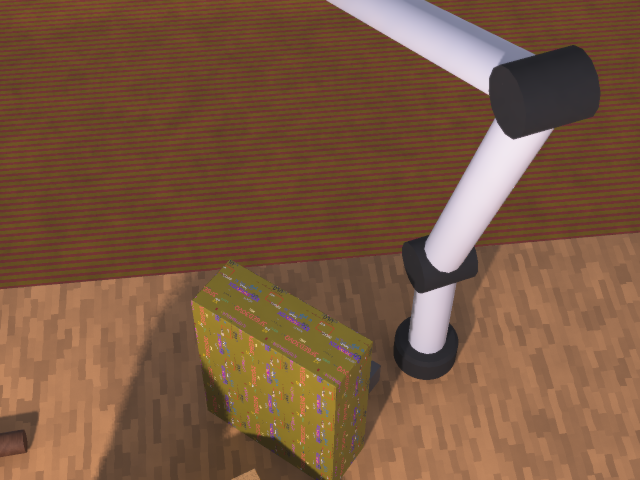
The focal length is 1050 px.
Q: How far do you reckon the box at pixel [283, 371] is from the point at [578, 386]? Roughly is fine.
A: 38 cm
Q: How far is the point at [243, 430] from where the picture was taken? Roughly is fine.
A: 113 cm
Q: Say the depth of the point at [621, 291]. Roughly is fine.
A: 126 cm
